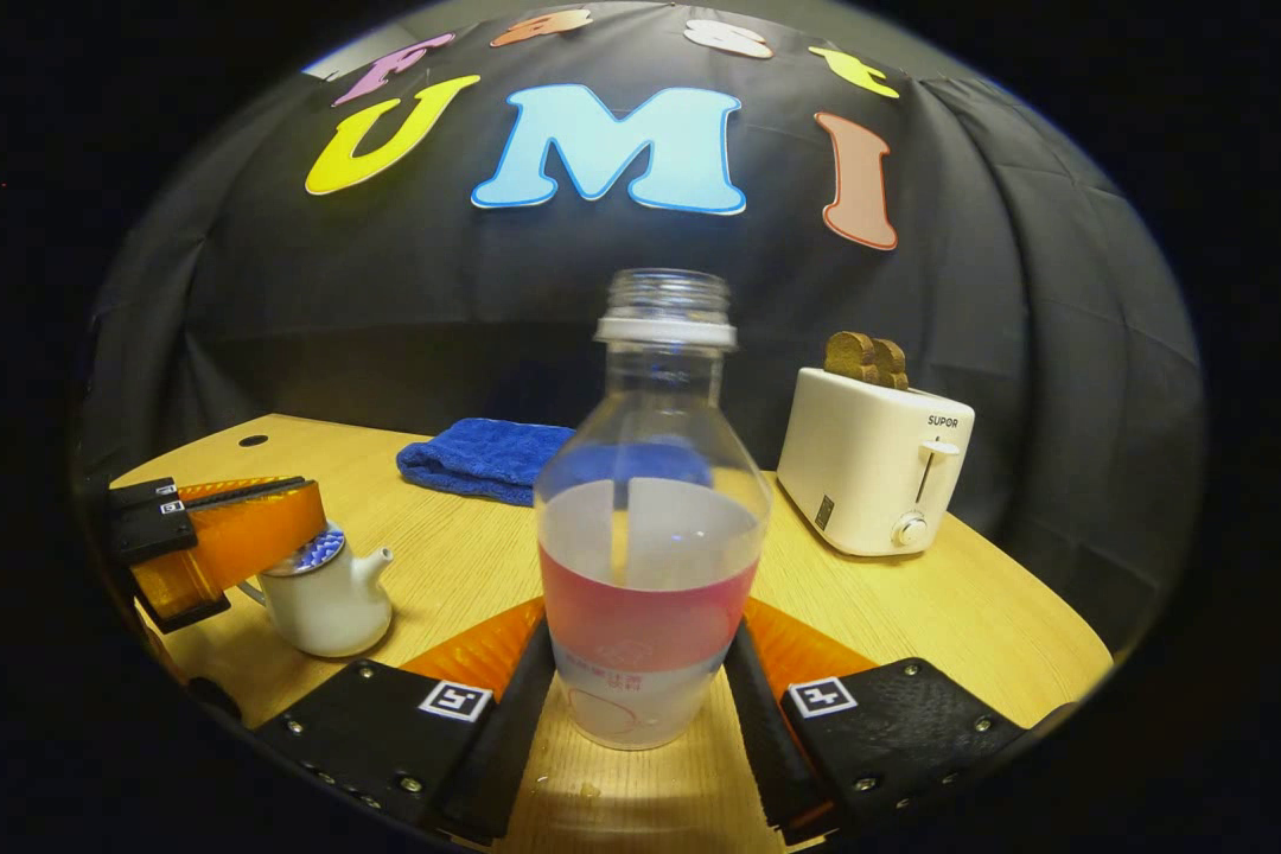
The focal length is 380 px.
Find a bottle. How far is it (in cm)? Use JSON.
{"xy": [651, 490], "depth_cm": 6.6}
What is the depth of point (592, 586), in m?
0.067
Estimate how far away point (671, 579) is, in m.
0.065
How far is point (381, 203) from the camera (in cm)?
35.8
